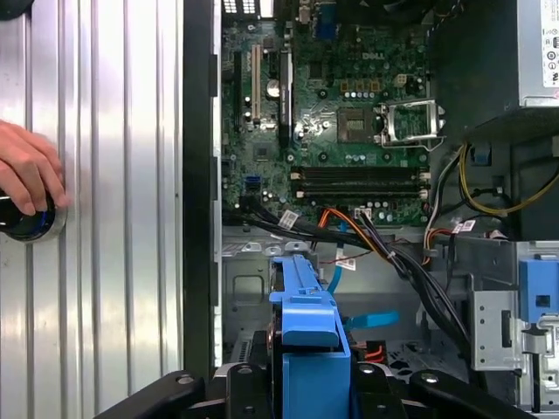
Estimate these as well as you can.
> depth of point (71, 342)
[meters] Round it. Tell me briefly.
Depth: 0.41 meters.
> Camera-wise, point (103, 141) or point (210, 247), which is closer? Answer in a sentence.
The nearer one is point (210, 247).
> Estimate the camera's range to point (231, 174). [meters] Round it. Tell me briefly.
About 0.40 meters from the camera.
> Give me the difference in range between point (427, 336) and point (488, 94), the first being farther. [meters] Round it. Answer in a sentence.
My estimate is 0.11 meters.
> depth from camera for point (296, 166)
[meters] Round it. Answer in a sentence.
It's 0.39 meters away.
